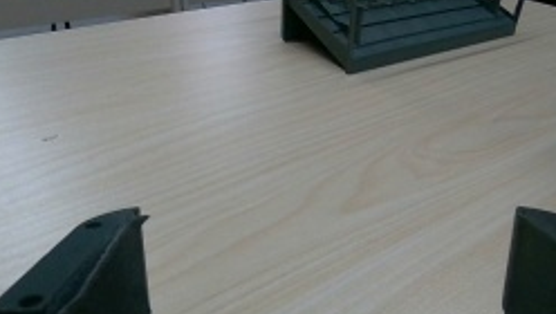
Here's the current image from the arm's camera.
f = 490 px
Which is closer: the spot at (63,144), the spot at (503,211)?
A: the spot at (503,211) B: the spot at (63,144)
A
how far away is the spot at (301,32) from the camera in this shot
A: 18.3 inches B: 11.7 inches C: 7.4 inches D: 4.7 inches
A
does the camera sit more than 10 inches from the spot at (424,308)
A: Yes B: No
B
What is the distance between the camera and the spot at (261,160)?
A: 5.3 inches B: 11.2 inches C: 23.7 inches D: 50.0 inches
B
Which one is closer up, the spot at (283,306) or the spot at (229,214)?
A: the spot at (229,214) B: the spot at (283,306)
B
Please estimate how far the spot at (503,211) lies from the spot at (229,214).
A: 3.9 inches B: 5.6 inches
B
